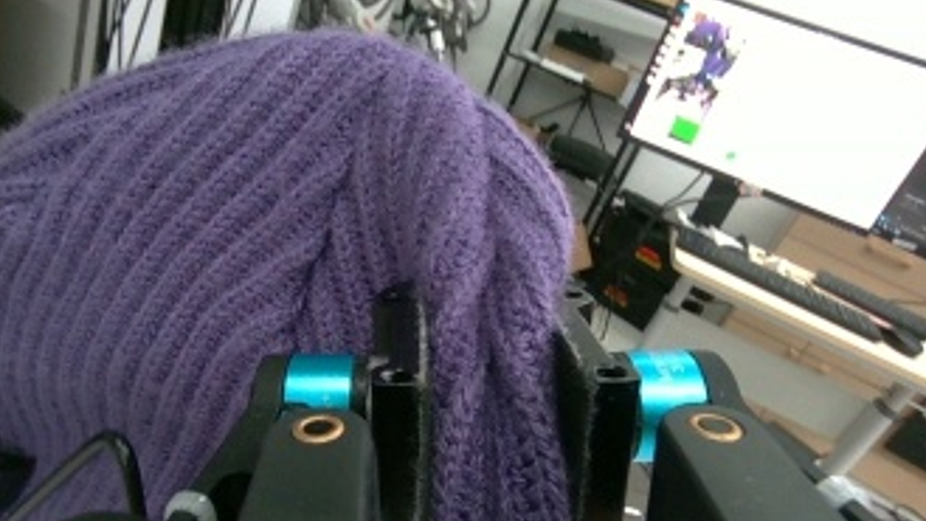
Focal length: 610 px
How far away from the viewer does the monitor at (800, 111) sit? That's 136.9 cm.
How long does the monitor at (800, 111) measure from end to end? close to 60.7 cm
